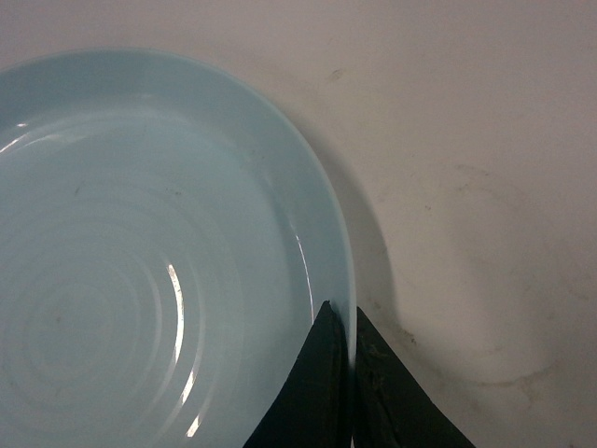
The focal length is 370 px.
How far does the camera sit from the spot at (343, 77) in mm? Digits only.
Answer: 134
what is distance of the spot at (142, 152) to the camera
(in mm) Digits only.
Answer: 131
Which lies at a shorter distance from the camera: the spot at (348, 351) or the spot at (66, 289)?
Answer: spot at (348, 351)
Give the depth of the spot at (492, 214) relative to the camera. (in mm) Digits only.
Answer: 115
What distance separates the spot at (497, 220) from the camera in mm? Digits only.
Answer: 114
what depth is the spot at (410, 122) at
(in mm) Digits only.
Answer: 126
